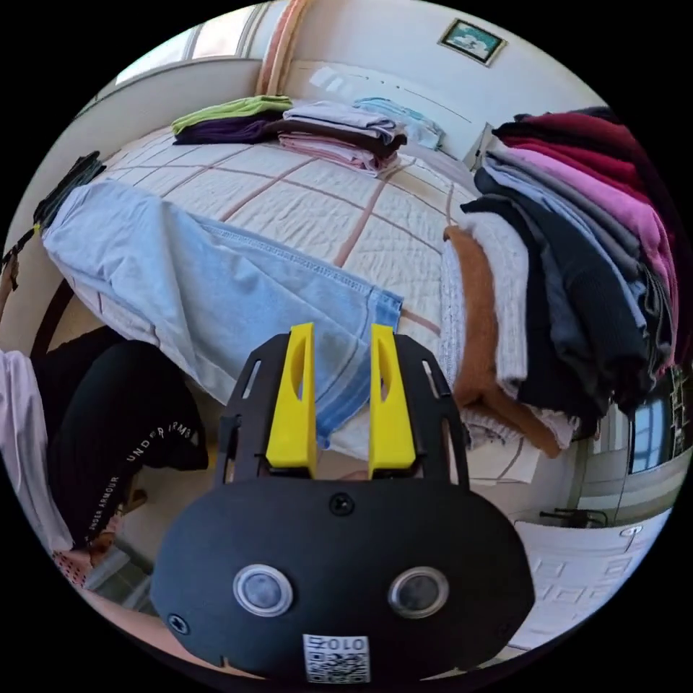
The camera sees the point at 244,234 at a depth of 193mm.
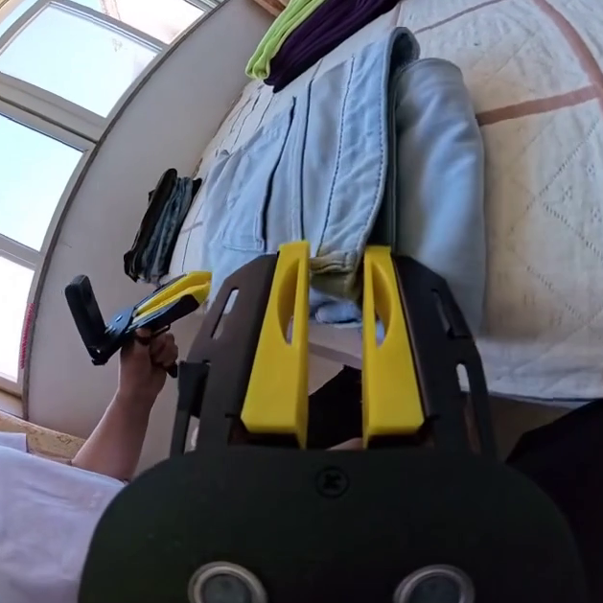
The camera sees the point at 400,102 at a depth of 116mm.
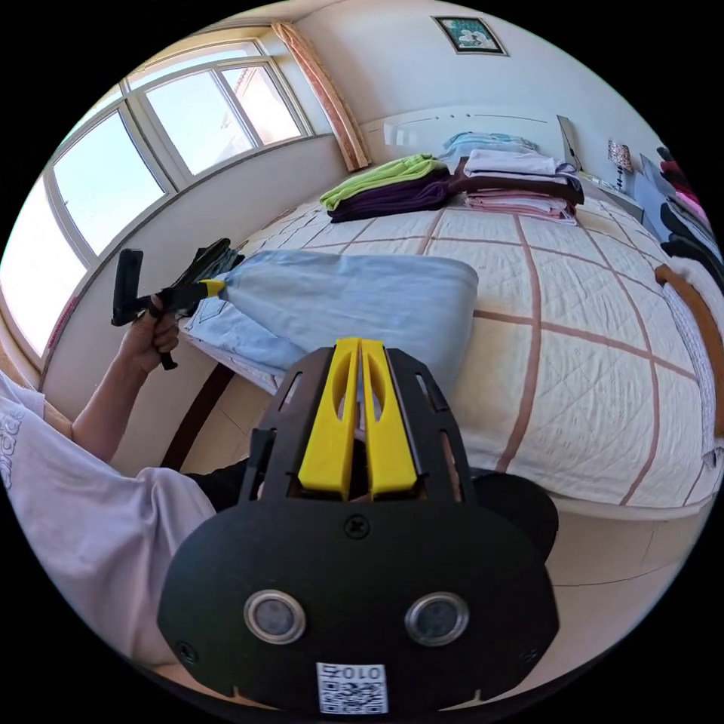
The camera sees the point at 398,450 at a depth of 68mm.
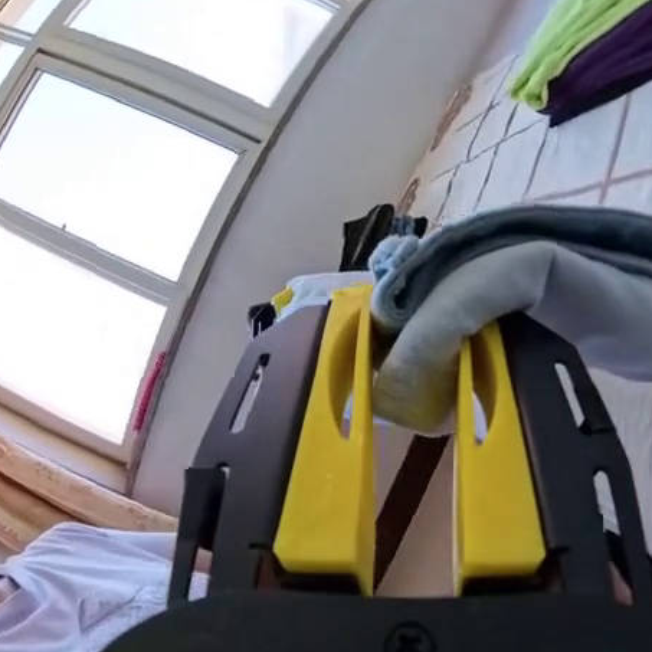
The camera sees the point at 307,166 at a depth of 1209mm.
